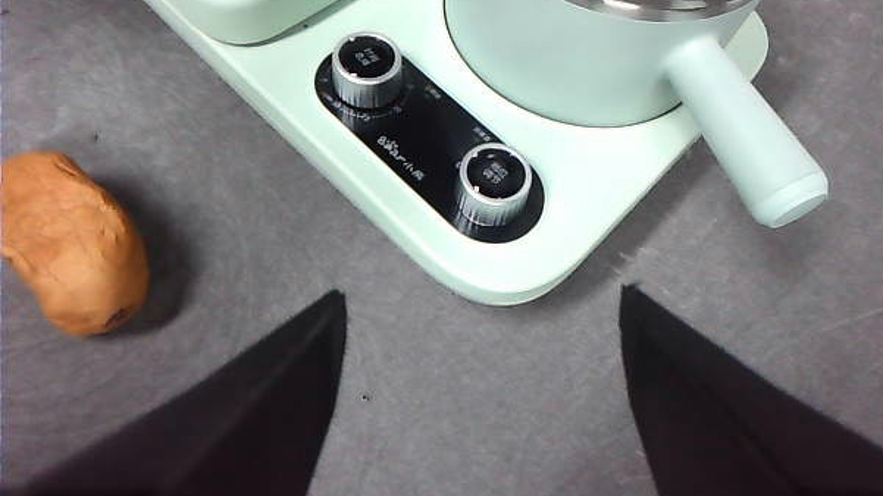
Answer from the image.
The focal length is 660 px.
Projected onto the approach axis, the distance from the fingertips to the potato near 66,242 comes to 144 millimeters.
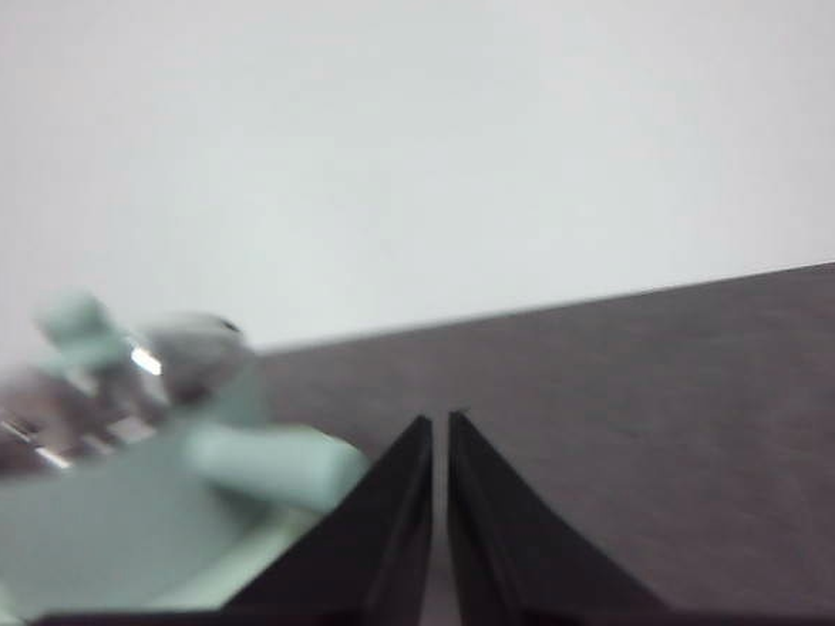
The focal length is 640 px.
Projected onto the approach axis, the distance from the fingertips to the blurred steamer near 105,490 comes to 131 millimeters.
